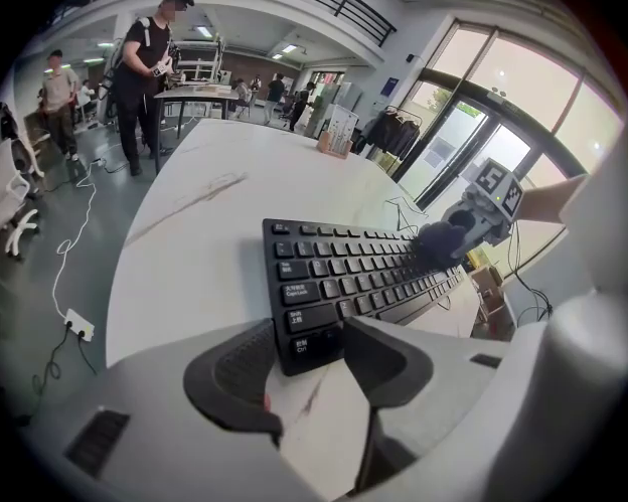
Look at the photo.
Q: How far does the camera sit from the keyboard at pixel (362, 279) in m?
A: Approximately 0.140 m.
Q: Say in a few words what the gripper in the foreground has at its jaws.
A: The corner of a keyboard
Q: Tell me how far into the scene the spot at pixel (226, 223) sits, measured from the camera. Give it in m.
A: Approximately 0.142 m.
Q: Quick sanity check: the spot at pixel (437, 243) more than 0.5 m out from the camera? Return a boolean.
A: False
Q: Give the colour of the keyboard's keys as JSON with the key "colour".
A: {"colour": "black"}
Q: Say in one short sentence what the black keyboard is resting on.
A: The keyboard is on a white table with a marble-like pattern.
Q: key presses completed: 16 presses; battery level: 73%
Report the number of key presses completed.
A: 16 presses
Q: Find which of the spot at pixel (394, 136) and the spot at pixel (393, 167) lies farther from the camera.
A: The spot at pixel (393, 167).
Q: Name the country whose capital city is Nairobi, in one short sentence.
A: Nairobi is the capital of Kenya.
